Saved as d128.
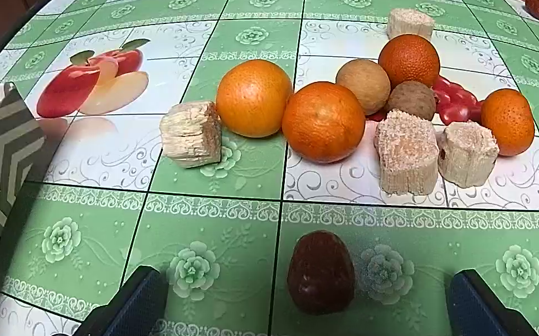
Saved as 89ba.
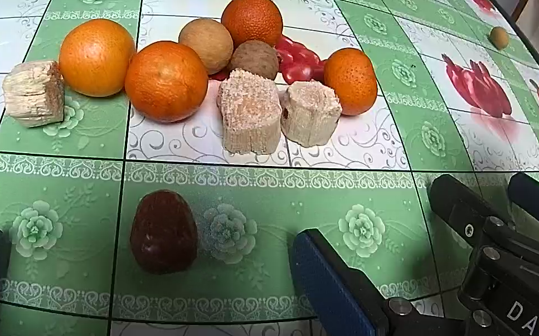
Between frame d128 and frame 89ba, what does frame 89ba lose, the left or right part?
left
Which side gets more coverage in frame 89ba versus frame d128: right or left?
right
